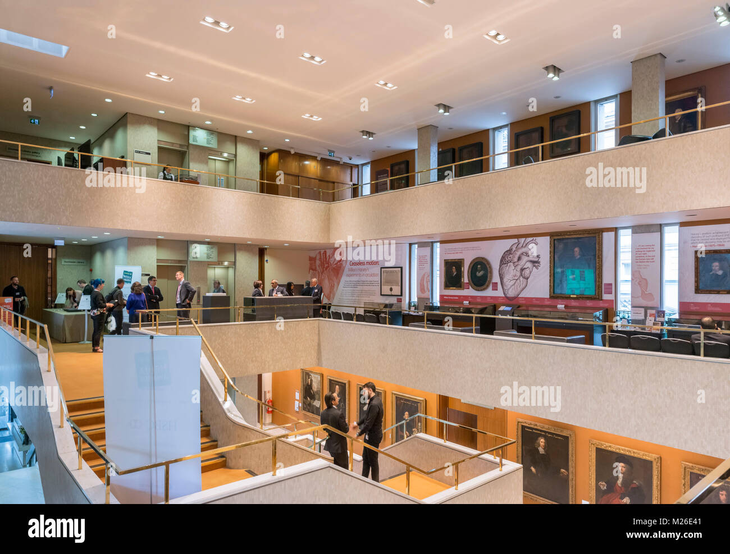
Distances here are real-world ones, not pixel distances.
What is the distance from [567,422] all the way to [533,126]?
9441 mm

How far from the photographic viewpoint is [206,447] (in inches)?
310

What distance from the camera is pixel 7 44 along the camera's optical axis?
988 centimetres

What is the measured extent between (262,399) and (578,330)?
13305 millimetres

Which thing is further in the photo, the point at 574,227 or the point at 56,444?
the point at 574,227

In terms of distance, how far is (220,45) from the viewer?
32.4 feet

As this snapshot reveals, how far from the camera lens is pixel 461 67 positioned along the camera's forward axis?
10875mm

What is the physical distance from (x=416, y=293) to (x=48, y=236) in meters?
12.3

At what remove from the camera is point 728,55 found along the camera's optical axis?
10.0m

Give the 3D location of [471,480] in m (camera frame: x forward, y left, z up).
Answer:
(7.24, -1.75, -3.32)

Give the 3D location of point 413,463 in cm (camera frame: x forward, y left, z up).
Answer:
(923, -100, -390)

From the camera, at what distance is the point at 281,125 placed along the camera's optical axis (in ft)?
50.0

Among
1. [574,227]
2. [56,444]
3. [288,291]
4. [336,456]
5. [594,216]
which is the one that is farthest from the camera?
[288,291]

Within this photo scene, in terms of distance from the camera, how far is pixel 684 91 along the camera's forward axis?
11062 mm

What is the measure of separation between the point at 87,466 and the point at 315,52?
917cm

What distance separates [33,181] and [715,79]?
53.9 ft

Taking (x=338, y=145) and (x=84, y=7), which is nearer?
(x=84, y=7)

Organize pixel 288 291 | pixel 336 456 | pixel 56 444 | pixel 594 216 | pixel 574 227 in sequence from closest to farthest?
pixel 56 444
pixel 336 456
pixel 594 216
pixel 574 227
pixel 288 291

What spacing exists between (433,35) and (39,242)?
1537 centimetres

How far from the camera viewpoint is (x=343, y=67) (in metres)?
11.0

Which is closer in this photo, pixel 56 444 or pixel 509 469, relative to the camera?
pixel 56 444

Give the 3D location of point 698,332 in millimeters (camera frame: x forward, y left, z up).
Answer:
(7398, -5568, -919)

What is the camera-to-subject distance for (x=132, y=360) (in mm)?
4422
